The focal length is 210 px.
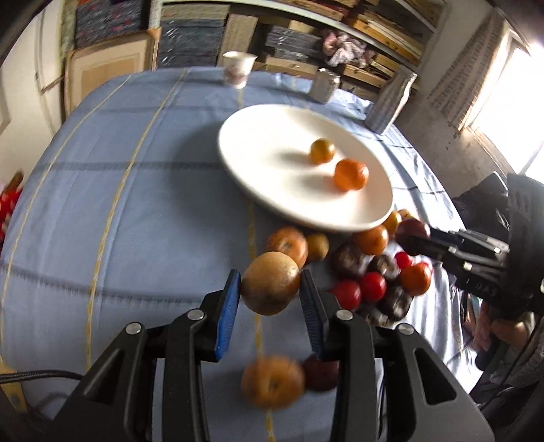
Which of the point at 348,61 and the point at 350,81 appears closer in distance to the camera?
the point at 348,61

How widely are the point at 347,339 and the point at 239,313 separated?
0.392 feet

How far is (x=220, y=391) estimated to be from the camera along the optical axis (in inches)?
4.87

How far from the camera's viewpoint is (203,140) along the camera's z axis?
0.275 metres

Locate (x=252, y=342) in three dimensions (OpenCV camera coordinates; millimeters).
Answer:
(-14, 99, 155)

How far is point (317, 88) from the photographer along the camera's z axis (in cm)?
44.3

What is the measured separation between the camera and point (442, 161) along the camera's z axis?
3.616ft

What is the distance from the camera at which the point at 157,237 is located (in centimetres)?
18.3

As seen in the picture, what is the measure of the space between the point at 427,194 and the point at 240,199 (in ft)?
1.376

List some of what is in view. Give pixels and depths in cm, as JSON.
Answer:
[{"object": "round yellow-brown fruit", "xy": [270, 289], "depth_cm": 11.0}]

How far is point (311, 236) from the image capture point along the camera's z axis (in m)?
0.199

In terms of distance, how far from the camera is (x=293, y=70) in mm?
1073

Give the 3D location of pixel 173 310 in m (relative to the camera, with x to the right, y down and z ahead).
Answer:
(-0.080, 0.072, 0.152)

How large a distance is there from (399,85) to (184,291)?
58.9 cm

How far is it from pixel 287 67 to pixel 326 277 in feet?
4.419

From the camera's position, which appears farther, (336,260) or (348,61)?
(348,61)

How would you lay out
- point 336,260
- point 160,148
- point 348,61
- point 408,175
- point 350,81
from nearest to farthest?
point 336,260 < point 160,148 < point 408,175 < point 348,61 < point 350,81

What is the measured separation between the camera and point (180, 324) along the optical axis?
0.069m
